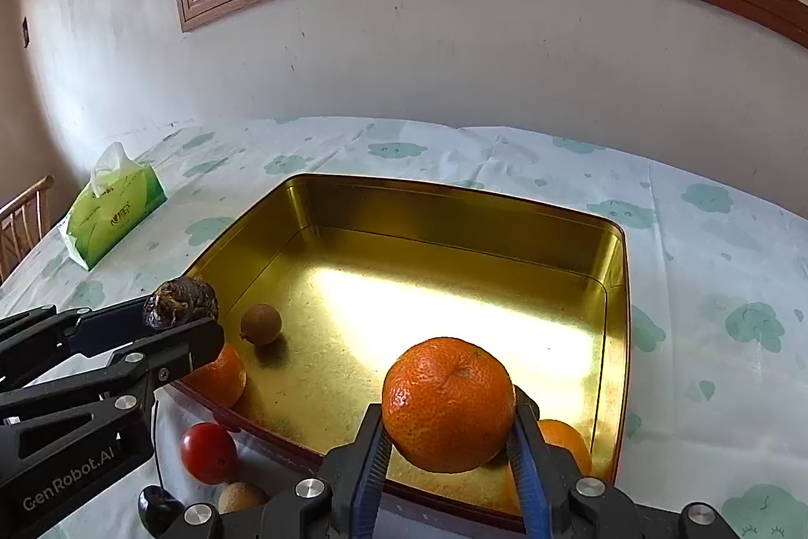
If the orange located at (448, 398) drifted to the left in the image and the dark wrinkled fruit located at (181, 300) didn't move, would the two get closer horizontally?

Yes.

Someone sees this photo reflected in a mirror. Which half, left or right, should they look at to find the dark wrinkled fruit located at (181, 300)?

Right.

